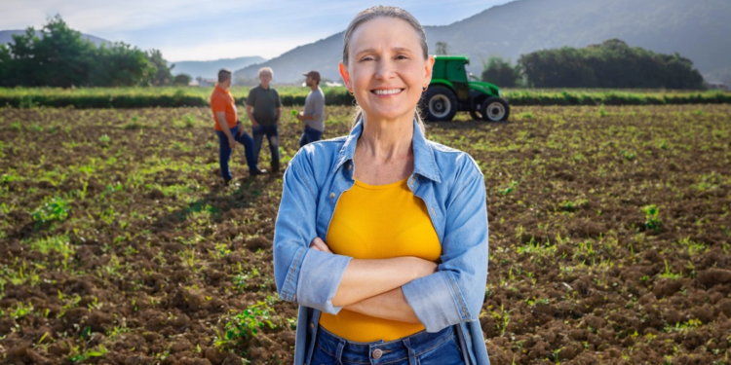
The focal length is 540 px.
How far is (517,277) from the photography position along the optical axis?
15.2 ft

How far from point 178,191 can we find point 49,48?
47776 mm

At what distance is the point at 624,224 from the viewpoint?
19.8 feet

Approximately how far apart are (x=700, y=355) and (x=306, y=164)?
9.87 ft

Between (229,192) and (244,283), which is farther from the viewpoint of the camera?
(229,192)

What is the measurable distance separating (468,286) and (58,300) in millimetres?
3960

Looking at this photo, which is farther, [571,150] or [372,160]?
[571,150]

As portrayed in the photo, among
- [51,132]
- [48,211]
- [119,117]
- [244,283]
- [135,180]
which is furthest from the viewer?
[119,117]

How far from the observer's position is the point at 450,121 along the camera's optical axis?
15789 mm

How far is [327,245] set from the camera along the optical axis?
5.31 feet

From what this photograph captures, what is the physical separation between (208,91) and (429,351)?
30858 millimetres

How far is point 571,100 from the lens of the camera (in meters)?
27.9

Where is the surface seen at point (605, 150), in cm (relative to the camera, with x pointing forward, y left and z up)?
(1079, -481, 64)

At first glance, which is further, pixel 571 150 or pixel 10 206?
pixel 571 150

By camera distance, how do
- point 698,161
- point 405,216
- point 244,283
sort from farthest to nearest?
point 698,161 → point 244,283 → point 405,216

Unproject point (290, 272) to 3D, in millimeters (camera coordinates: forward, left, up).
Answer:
(1509, 209, -251)

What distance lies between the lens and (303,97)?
82.6 feet

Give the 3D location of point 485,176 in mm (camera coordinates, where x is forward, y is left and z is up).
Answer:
(8406, -1878, 91)

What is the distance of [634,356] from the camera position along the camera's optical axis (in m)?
3.32

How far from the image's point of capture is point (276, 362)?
3340 millimetres

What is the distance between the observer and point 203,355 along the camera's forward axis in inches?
136

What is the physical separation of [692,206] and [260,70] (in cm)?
594

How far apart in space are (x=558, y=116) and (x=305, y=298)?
18129 mm
